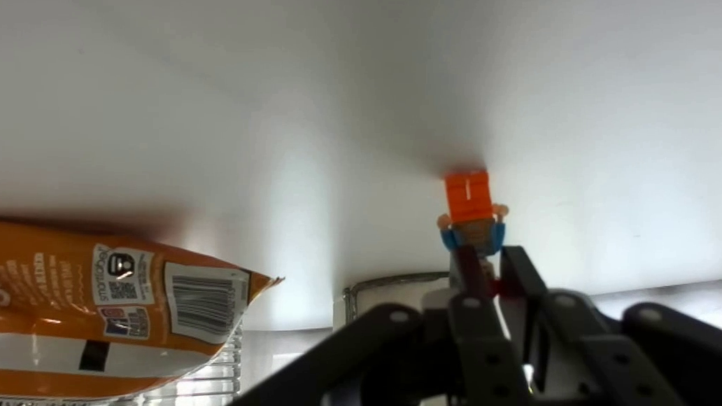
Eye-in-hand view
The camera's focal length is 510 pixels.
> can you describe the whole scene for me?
a black gripper is holding a small toy figure with orange legs and blue arms over a plain white surface. on the left there's a shiny orange packet with a barcode and qr codes on it. part of a wire basket or rack shows along the bottom edge.
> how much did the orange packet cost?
can't tell from the photo
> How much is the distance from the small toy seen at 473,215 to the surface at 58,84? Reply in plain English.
Close to 11.8 cm.
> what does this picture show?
a black robot-style gripper holding a little toy figure above a white surface, with an orange packet off to the left.
